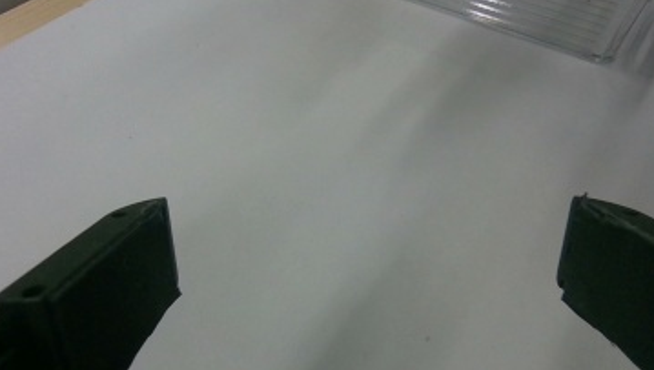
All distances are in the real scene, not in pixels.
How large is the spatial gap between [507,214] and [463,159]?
38mm

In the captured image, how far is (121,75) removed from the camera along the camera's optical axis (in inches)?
10.75

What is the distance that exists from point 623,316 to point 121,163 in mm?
236

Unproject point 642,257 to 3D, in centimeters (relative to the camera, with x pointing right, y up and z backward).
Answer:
(5.7, -1.3, -7.0)

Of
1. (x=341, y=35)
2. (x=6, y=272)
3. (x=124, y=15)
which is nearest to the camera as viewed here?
(x=6, y=272)

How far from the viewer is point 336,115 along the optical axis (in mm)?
240

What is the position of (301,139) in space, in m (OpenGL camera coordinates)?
(-0.015, 0.026, -0.231)

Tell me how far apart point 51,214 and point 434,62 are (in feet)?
0.799

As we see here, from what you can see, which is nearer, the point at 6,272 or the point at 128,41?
the point at 6,272

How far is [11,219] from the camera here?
209 millimetres

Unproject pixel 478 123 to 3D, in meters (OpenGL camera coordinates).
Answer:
(0.089, 0.036, -0.230)

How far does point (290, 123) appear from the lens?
238 mm

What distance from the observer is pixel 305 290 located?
0.585 ft

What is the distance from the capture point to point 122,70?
276 millimetres

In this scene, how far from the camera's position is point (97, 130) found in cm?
24.4

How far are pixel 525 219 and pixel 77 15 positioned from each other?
35.9 centimetres

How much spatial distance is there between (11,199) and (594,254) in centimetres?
26.4

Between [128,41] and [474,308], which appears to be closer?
[474,308]

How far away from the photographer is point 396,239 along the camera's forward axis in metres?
0.190

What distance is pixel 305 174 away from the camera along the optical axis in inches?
8.50

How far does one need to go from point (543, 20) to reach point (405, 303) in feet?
0.757

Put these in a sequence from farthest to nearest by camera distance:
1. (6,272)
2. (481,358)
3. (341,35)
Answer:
(341,35) → (6,272) → (481,358)

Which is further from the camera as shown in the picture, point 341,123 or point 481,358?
point 341,123
